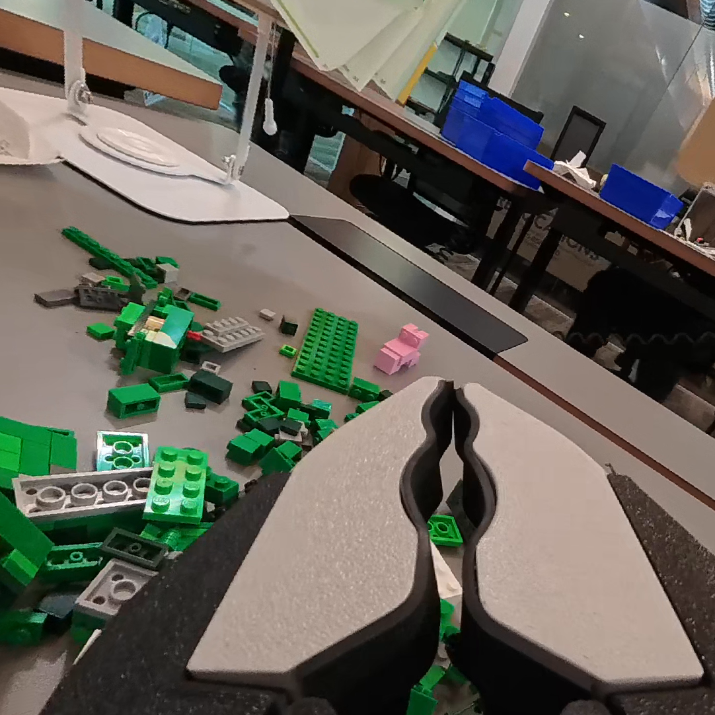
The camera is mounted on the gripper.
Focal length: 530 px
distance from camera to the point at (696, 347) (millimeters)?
1419

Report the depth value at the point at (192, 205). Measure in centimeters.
47.6

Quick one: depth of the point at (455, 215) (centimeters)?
236.2

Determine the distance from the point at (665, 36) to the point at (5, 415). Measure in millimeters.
4127

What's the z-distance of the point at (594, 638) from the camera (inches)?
2.3

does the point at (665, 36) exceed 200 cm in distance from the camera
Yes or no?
Yes.

